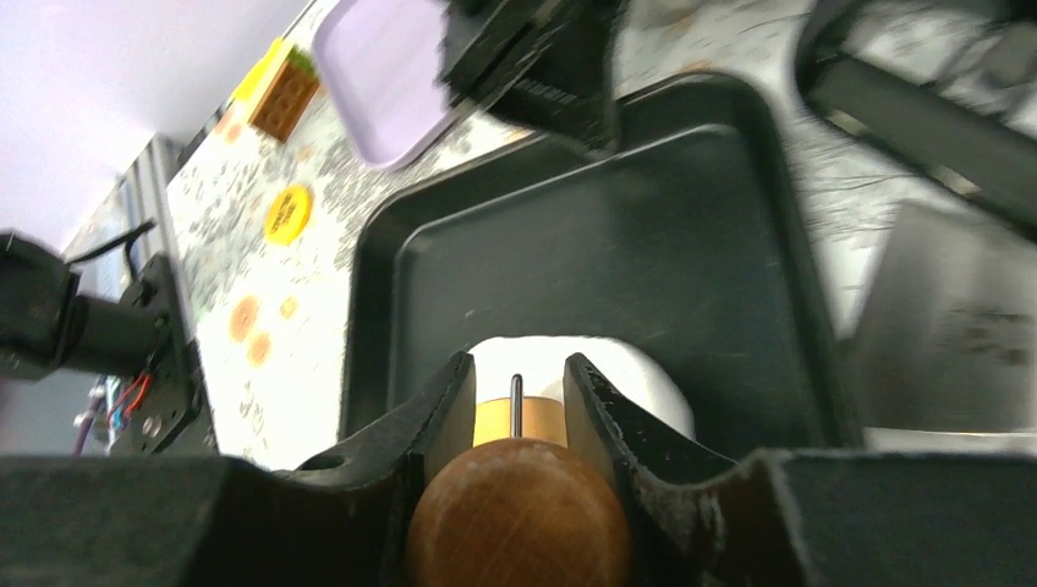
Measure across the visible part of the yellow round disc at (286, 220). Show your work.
Physical size ≈ 5.0 cm
Opposite edges: (279, 244), (298, 185)
Size in pixels = √((298 − 279)² + (244 − 185)²) = 62 px
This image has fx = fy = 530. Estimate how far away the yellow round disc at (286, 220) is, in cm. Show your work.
Depth = focal length × physical size / size in pixels = 530 × 5.0 / 62 = 42.7 cm
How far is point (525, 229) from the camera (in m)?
0.29
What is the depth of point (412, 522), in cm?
6.8
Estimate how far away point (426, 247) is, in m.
0.33
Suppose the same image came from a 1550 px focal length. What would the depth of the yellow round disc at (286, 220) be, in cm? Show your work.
Depth = focal length × physical size / size in pixels = 1550 × 5.0 / 62 = 125.0 cm
